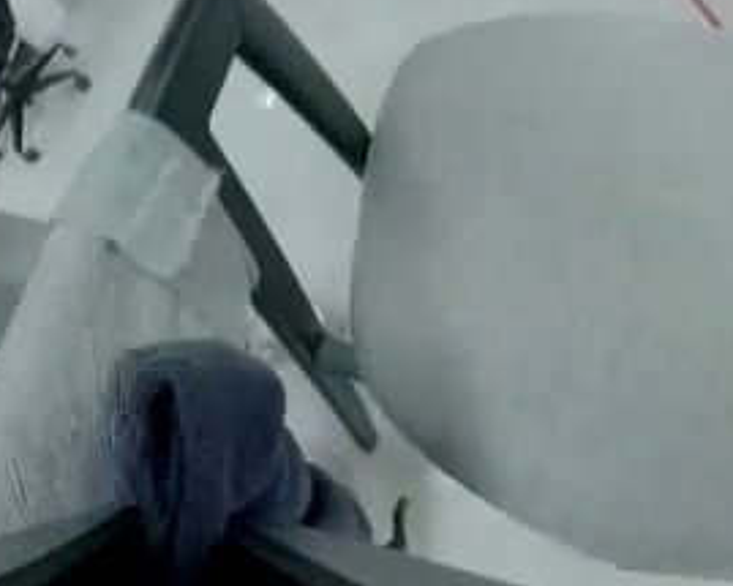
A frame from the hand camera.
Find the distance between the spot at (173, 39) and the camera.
0.140 meters
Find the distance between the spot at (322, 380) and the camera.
0.375 meters
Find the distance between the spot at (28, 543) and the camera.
0.056 meters
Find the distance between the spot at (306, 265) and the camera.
0.860 meters
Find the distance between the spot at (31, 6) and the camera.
1.356 meters
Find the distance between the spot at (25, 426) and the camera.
0.075 meters
